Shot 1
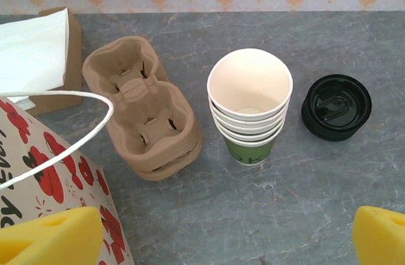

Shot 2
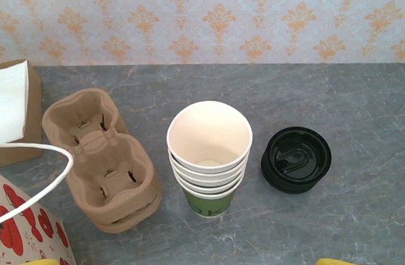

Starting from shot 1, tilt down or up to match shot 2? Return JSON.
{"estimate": "up"}
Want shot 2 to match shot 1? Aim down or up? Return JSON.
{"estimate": "down"}
